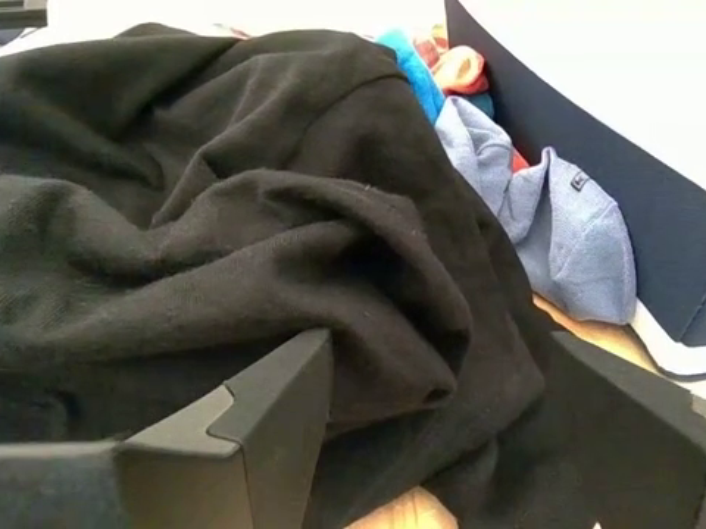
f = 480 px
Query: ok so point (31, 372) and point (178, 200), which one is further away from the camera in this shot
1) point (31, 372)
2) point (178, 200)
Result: 2
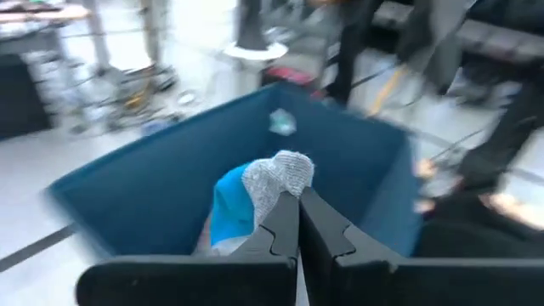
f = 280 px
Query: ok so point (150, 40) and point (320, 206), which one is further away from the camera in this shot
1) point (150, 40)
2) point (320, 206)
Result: 1
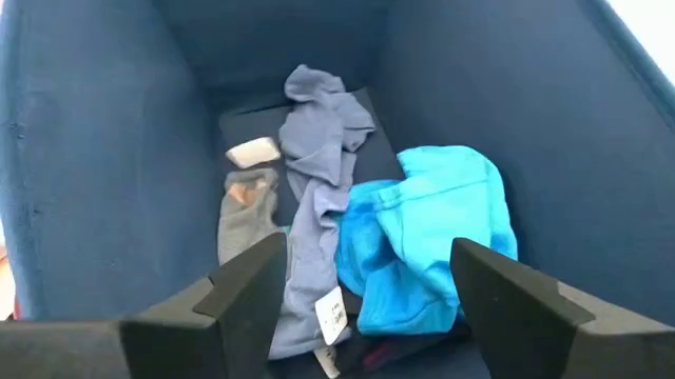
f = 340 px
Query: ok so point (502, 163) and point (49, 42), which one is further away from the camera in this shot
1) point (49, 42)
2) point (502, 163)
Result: 2
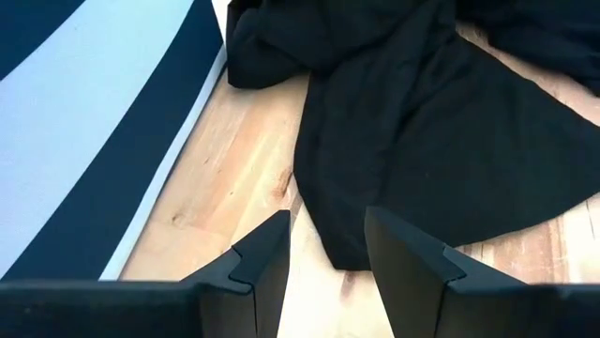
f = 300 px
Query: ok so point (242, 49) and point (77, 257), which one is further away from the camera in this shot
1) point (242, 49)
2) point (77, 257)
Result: 1
